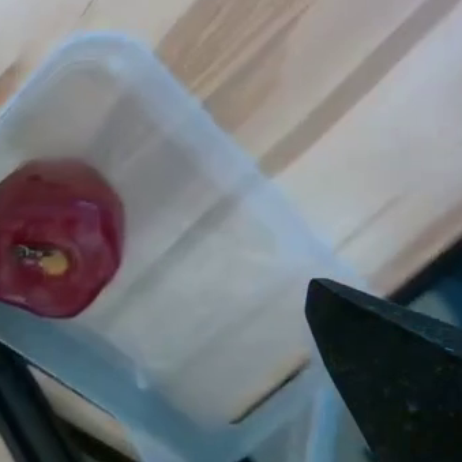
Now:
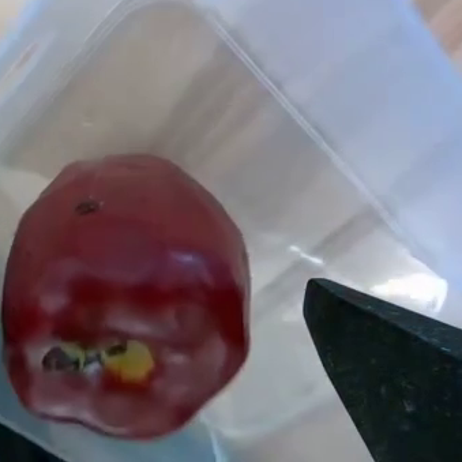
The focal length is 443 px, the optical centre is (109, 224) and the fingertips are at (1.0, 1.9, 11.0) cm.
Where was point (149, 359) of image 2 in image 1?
[65, 262]
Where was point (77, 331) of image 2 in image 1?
[26, 240]
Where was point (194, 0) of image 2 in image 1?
[105, 69]
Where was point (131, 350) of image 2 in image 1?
[55, 256]
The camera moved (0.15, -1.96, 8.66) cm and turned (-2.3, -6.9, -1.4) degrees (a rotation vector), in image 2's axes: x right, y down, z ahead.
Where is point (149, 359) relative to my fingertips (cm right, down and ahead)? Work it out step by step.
Same point in image 1: (65, 262)
Lens distortion: small
With the camera's turn undone = (65, 262) rotated by (2.3, 6.9, 1.4) degrees = (118, 244)
Disparity in y = 244 - 359 = -115 px
Pixels from centre = 244 - 224 = 20 px
Depth = (focal length × move down - pixels from centre × move ahead) / disparity = (443 × (-1.96) - 20 × 8.66) / (-115) = (-868.28 - 173.2) / (-115) = -1041.48 / (-115) = 9.1 cm
Right of the camera = (x - centre x) × depth / focal length = (149 - 109) × 9.1 / 443 = 0.8 cm
Down from the camera = (y - centre y) × depth / focal length = (359 - 224) × 9.1 / 443 = 2.8 cm
Offset = (right, down, depth) - fingertips = (0.8, 2.8, 9.1) - (1.0, 1.9, 11.0) = (-0.2, 0.9, -1.9) cm
Between the fingers? yes
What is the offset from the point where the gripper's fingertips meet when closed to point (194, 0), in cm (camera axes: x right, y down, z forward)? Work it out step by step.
Same point in image 1: (105, 69)
Lens distortion: small
With the camera's turn undone = (105, 69) rotated by (2.3, 6.9, 1.4) degrees = (163, 48)
Disparity in y = 48 - 0 = 48 px
Pixels from centre = 48 - 224 = -176 px
Depth = (focal length × move down - pixels from centre × move ahead) / disparity = (443 × (-1.96) - (-176) × 8.66) / 48 = (-868.28 - (-1524.16)) / 48 = 655.88 / 48 = 13.7 cm
Right of the camera = (x - centre x) × depth / focal length = (194 - 109) × 13.7 / 443 = 2.6 cm
Down from the camera = (y - centre y) × depth / focal length = (0 - 224) × 13.7 / 443 = -6.9 cm
Offset = (right, down, depth) - fingertips = (2.6, -6.9, 13.7) - (1.0, 1.9, 11.0) = (1.6, -8.8, 2.7) cm
Between the fingers? no
